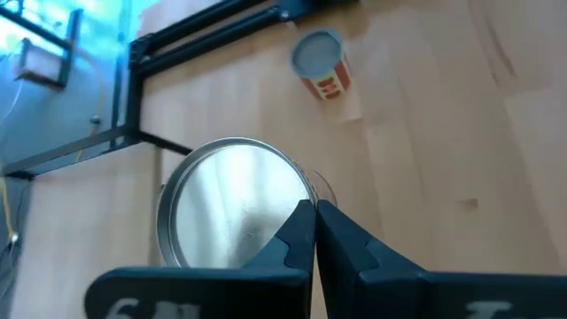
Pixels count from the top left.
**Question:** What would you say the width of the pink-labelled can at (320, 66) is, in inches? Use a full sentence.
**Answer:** The physical width of the pink-labelled can at (320, 66) comes out to 2.4 inches.

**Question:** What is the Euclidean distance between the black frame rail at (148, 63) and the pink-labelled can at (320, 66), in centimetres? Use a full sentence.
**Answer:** The straight-line distance between the black frame rail at (148, 63) and the pink-labelled can at (320, 66) is 35.6 centimetres.

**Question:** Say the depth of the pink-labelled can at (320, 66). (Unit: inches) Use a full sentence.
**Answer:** From the lens, the pink-labelled can at (320, 66) is about 13.2 inches away.

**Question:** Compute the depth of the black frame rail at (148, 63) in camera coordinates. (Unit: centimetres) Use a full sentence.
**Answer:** The black frame rail at (148, 63) is at a depth of 52.4 centimetres.

